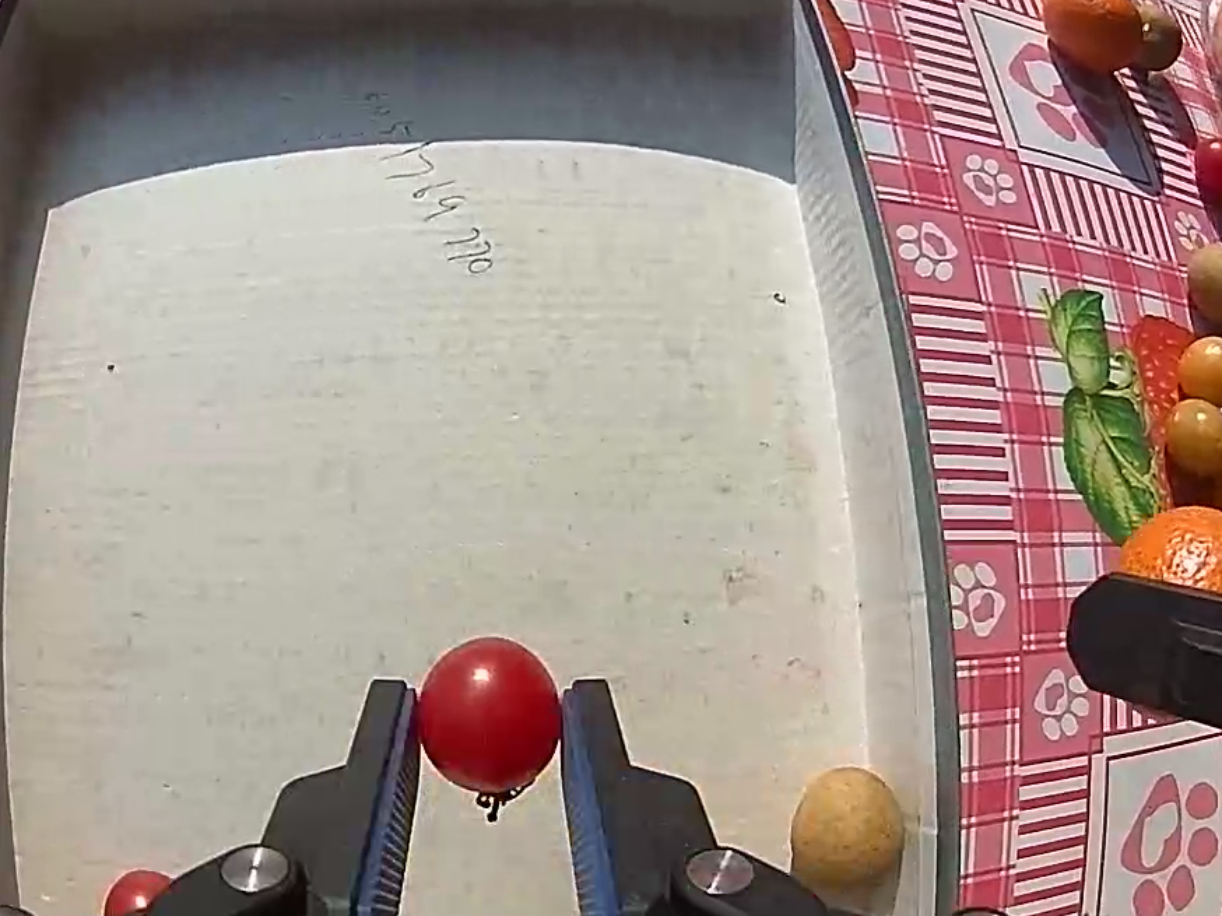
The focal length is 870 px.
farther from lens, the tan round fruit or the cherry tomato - The tan round fruit.
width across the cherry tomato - 2.1 cm.
